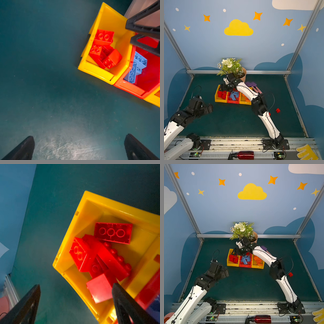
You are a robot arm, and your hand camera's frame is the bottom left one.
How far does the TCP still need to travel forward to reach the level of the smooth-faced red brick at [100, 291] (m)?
0.020 meters

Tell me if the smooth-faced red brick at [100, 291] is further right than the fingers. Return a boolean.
true

